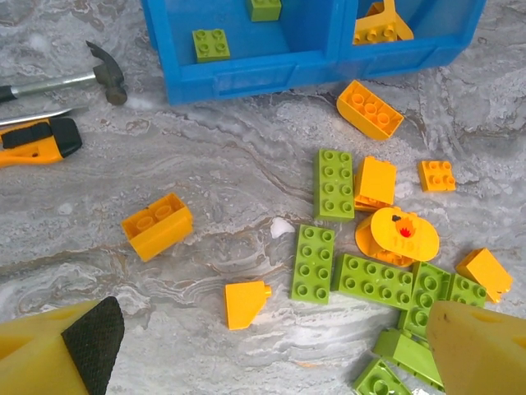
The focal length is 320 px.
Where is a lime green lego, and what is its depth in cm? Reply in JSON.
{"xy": [358, 277], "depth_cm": 26.7}
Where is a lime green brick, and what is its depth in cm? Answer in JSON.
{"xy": [376, 378], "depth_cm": 25.1}
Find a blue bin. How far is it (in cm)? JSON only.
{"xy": [306, 48], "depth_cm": 31.4}
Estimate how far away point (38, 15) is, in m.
0.315
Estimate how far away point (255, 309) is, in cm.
23.3
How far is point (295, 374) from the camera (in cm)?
25.2
